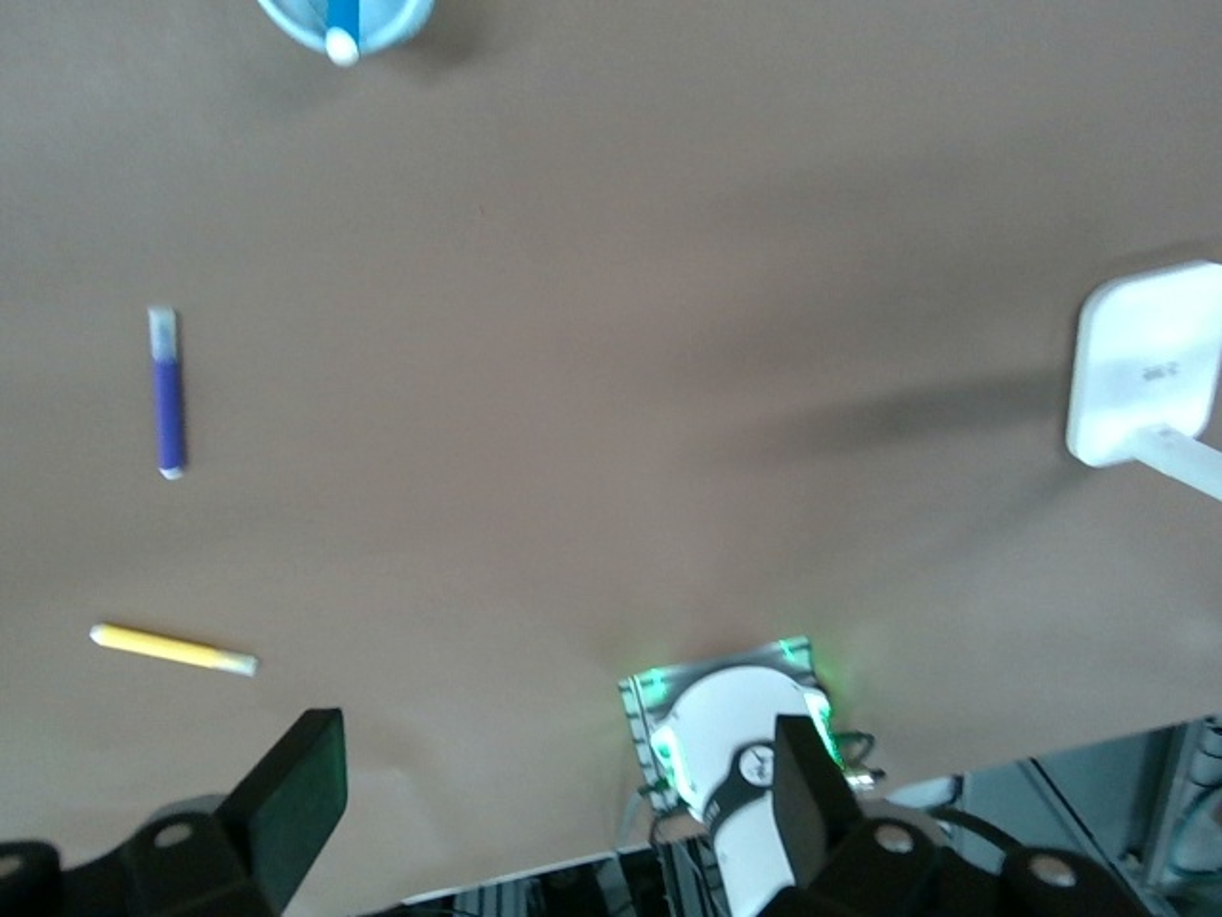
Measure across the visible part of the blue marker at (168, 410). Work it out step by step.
Real size ~ 13.4 cm
Endpoints: (162, 307), (173, 479)
Size in the image = sqrt((173 - 162)**2 + (479 - 307)**2) = 172 px
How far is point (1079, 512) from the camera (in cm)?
70.0
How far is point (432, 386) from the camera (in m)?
0.570
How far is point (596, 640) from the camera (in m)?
0.707
